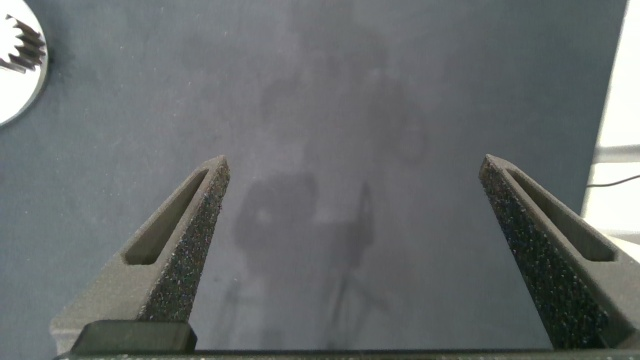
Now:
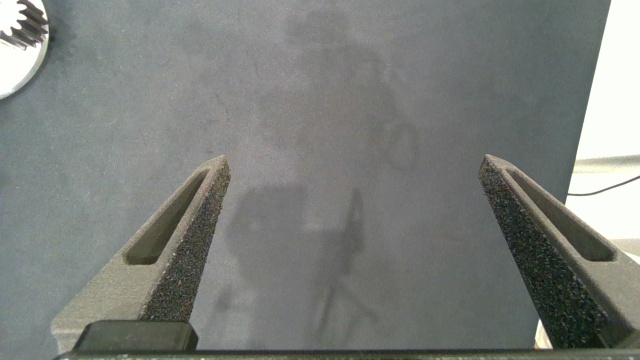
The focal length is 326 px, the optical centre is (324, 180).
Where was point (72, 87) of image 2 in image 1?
[74, 109]
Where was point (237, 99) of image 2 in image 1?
[241, 113]
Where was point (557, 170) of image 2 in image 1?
[575, 172]
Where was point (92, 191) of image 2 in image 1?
[99, 213]
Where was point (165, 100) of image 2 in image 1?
[168, 118]
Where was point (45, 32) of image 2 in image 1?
[43, 54]
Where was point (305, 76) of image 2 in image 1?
[310, 86]
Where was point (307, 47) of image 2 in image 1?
[311, 55]
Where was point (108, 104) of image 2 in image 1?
[111, 124]
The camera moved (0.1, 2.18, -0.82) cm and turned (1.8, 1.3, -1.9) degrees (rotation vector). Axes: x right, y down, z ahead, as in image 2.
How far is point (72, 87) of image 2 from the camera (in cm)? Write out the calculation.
In image 1: (74, 109)
Lens distortion: small
Without the rotation = (74, 109) rotated by (-1.8, -1.3, 1.9) degrees = (66, 110)
Parallax in y = 110 − 87 = 23 px
Pixels from centre = 110 − 180 = -70 px
Depth = (focal length × move down − pixels from centre × move ahead) / parallax = (326 × 2.18 − (-70) × (-0.82)) / 23 = (710.68 − 57.4) / 23 = 653.28 / 23 = 28.4 cm
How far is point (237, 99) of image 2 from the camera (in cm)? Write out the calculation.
In image 1: (241, 113)
Lens distortion: small
Without the rotation = (241, 113) rotated by (-1.8, -1.3, 1.9) degrees = (236, 120)
Parallax in y = 120 − 99 = 21 px
Pixels from centre = 120 − 180 = -60 px
Depth = (focal length × move down − pixels from centre × move ahead) / parallax = (326 × 2.18 − (-60) × (-0.82)) / 21 = (710.68 − 49.2) / 21 = 661.48 / 21 = 31.5 cm
